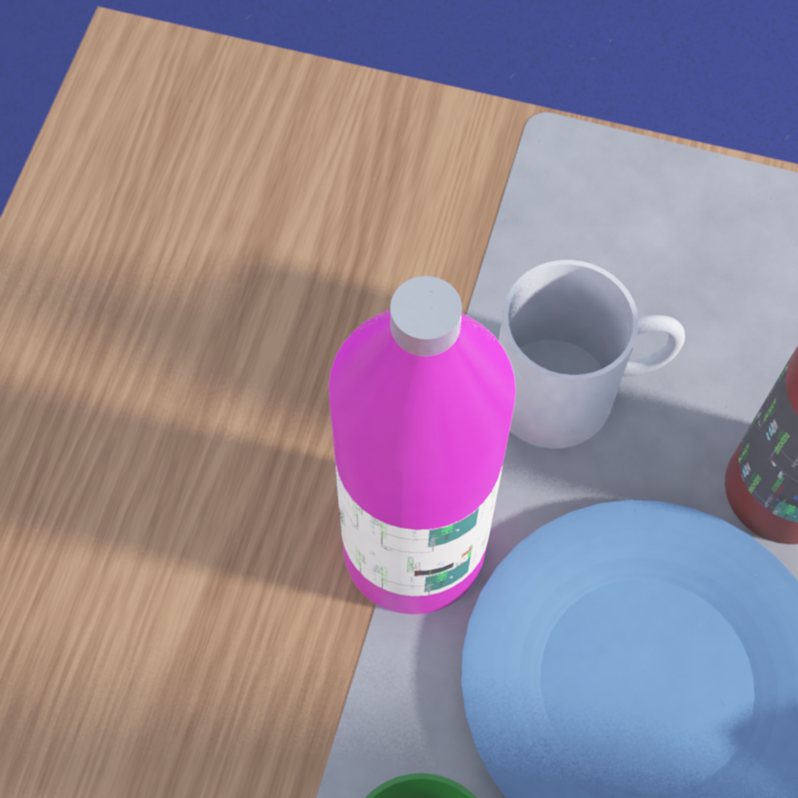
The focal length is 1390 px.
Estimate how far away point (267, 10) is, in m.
2.038
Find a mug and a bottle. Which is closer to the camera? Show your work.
Mug: at (574, 340), depth ≈ 91.4 cm
Bottle: at (419, 447), depth ≈ 62.5 cm
Comparison: 62.5 < 91.4
Answer: bottle
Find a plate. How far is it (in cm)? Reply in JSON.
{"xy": [636, 660], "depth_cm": 83.1}
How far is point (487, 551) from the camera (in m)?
0.863
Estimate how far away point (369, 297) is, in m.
0.938
